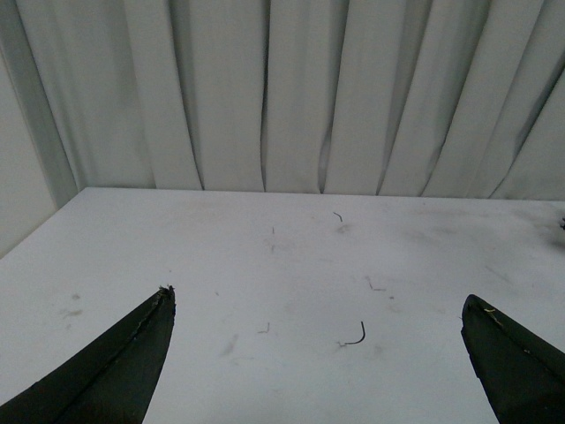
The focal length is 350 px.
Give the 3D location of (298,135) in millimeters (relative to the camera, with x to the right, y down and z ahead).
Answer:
(28, -144, 626)

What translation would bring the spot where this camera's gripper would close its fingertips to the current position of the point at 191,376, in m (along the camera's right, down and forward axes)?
(-0.103, 0.141, 0.255)

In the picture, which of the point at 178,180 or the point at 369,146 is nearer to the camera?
the point at 369,146

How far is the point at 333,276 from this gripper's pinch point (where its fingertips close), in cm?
40.7

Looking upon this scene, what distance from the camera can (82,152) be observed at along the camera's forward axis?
65.2 cm

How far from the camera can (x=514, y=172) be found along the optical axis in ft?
2.166

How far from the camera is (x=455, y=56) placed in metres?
0.544

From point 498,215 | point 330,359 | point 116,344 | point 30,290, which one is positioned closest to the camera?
point 116,344

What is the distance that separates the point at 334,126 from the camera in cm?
61.0

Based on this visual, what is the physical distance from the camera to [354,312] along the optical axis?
44.1 centimetres

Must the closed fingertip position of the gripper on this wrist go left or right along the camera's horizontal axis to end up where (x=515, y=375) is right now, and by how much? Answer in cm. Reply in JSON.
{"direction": "right", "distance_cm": 4.4}

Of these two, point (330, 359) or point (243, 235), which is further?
point (243, 235)

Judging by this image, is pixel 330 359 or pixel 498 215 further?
pixel 498 215

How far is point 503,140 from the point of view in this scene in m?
0.615

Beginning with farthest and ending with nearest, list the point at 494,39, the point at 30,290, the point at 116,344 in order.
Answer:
the point at 494,39 → the point at 30,290 → the point at 116,344

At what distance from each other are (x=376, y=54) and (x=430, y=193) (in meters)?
0.300

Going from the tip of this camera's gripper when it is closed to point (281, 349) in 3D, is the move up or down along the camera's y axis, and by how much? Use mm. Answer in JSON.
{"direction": "down", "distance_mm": 125}

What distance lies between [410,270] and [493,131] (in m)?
0.295

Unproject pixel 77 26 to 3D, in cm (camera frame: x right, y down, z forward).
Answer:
(-30.7, -28.4, 52.0)

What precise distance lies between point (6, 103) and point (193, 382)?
1.557ft

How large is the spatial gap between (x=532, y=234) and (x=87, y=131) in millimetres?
803

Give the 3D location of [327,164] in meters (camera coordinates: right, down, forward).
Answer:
(0.085, -0.098, 0.666)

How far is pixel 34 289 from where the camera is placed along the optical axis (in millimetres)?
460

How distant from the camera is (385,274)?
1.660 feet

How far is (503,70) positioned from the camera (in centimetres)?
53.4

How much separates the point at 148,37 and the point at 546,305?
674mm

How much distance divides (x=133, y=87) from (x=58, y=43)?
11.7 centimetres
